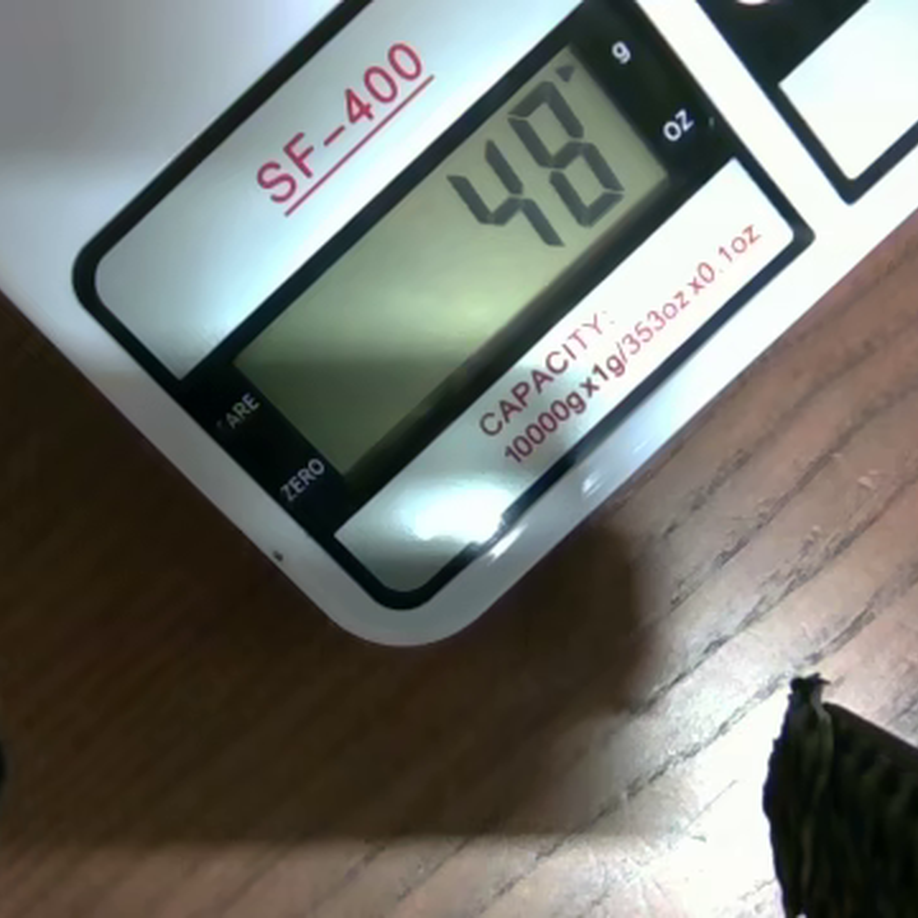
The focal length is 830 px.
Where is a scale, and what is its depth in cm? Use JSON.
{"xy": [411, 238], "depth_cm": 9.4}
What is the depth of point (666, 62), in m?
0.09
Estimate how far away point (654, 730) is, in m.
0.12
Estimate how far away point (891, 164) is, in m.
0.10
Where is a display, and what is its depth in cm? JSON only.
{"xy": [444, 279], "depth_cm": 9.5}
